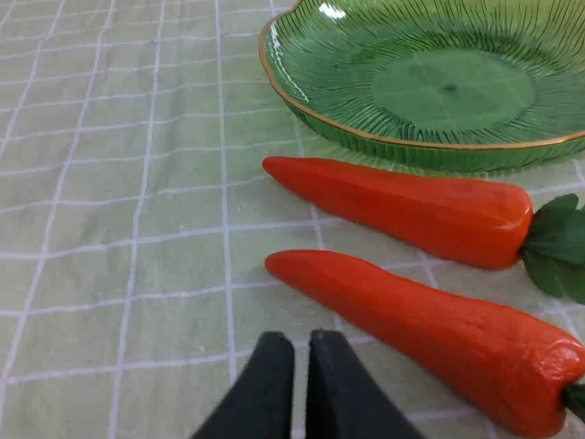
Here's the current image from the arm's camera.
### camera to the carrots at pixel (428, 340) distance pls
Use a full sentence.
The depth of the carrots at pixel (428, 340) is 9.2 in.

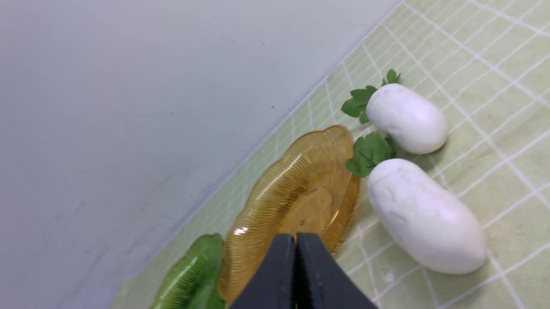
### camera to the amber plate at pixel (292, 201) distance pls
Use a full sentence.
The depth of the amber plate at pixel (292, 201) is 21.3 in.

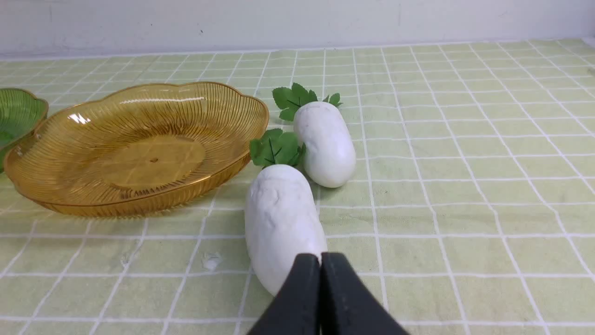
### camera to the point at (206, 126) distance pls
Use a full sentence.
The depth of the point at (206, 126) is 19.4 in.

